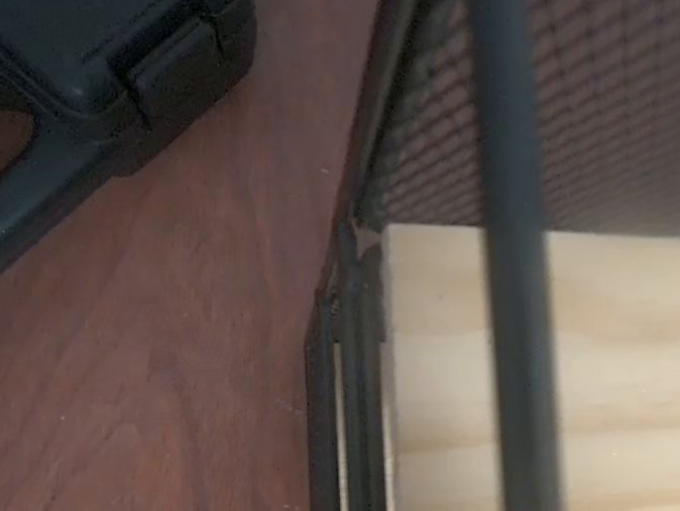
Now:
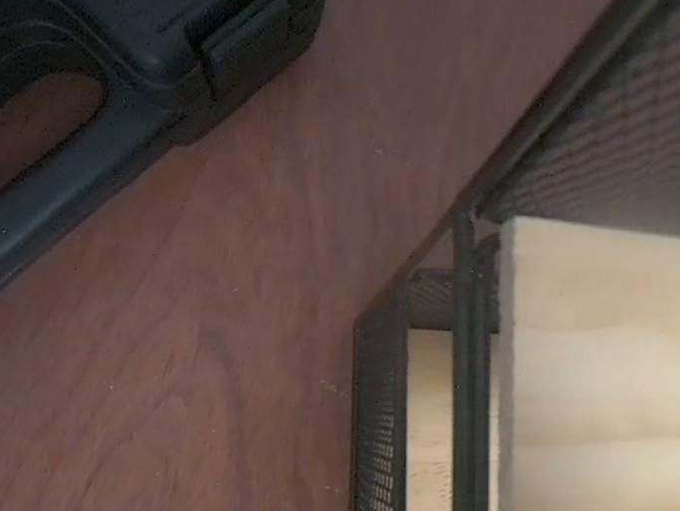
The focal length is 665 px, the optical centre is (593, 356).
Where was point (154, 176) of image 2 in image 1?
[97, 207]
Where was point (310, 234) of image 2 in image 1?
[258, 256]
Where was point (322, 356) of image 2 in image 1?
[276, 376]
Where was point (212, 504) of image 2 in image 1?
out of view
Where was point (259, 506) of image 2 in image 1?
out of view
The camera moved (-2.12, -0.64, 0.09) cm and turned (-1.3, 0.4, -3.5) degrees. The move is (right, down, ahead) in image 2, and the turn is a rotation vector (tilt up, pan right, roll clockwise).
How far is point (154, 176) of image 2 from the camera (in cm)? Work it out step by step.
Match in image 1: (97, 207)
Lens distortion: small, but non-square pixels can throw off triangulation
Estimated depth ≈ 24.2 cm
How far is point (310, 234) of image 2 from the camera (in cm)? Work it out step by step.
Match in image 1: (258, 256)
Lens distortion: small, but non-square pixels can throw off triangulation
Estimated depth ≈ 26.4 cm
